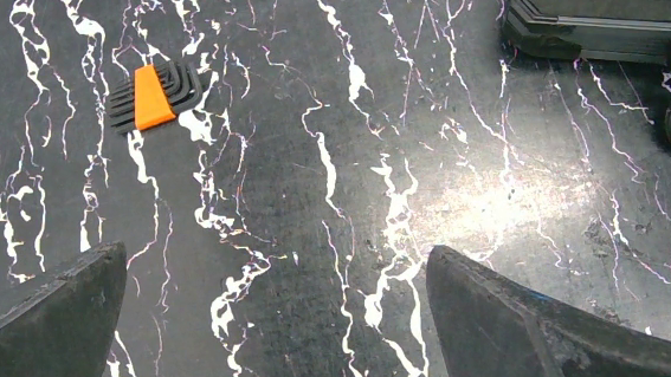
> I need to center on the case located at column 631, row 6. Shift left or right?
The case located at column 631, row 6 is positioned to the gripper's right.
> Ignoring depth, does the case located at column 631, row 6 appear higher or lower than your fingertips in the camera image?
The case located at column 631, row 6 is higher in the camera image.
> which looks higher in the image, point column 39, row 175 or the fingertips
Point column 39, row 175 is higher in the image.
